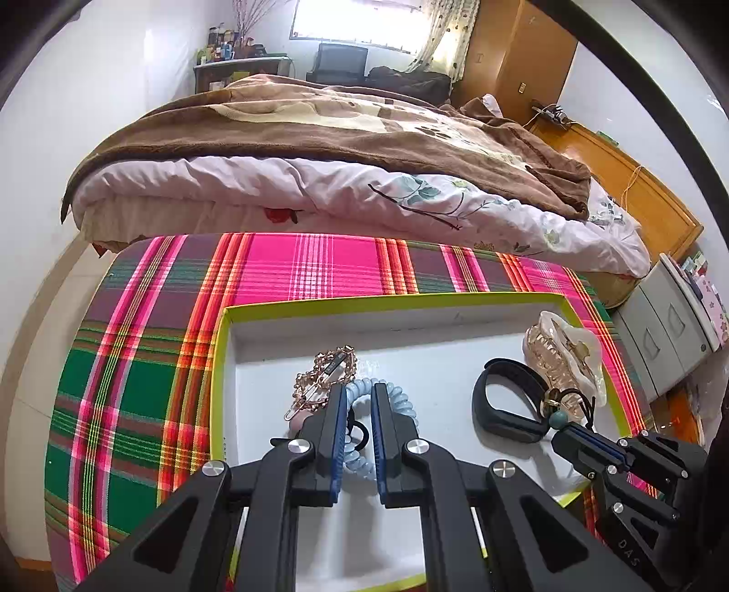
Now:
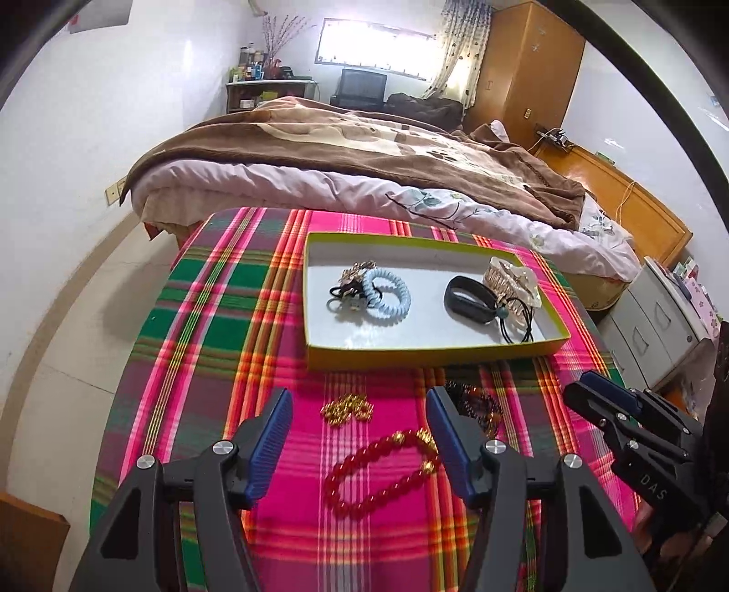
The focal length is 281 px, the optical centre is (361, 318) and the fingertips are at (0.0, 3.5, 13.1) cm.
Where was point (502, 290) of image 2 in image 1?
[555, 375]
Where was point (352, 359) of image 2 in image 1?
out of view
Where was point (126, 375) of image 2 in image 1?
out of view
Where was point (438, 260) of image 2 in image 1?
[458, 320]
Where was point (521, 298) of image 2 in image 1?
[583, 391]
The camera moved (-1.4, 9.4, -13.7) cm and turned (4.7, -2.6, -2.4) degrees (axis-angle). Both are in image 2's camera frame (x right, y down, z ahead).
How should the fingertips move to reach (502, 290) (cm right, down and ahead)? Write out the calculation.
Match in image 1: (555, 375)
Lens distortion: too large to triangulate
Depth ≈ 30.1 cm
Right of the camera ≈ 16.7 cm
Down from the camera ≈ -3.3 cm
From the fingertips = (right, down, depth) - fingertips = (16.7, -3.3, 30.1) - (0.0, 3.5, 13.1) = (16.7, -6.8, 17.0) cm
Between the fingers? no
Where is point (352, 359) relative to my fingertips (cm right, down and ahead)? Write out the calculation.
Match in image 1: out of view, so can't triangulate
Depth ≈ 20.5 cm
Right of the camera = (x - centre x) · depth / focal length = (352 - 361) · 20.5 / 281 = -0.7 cm
Down from the camera = (y - centre y) · depth / focal length = (359 - 318) · 20.5 / 281 = 3.0 cm
From the fingertips = (right, down, depth) - fingertips = (-0.7, 3.0, 20.5) - (0.0, 3.5, 13.1) = (-0.7, -0.5, 7.4) cm
Between the fingers? no
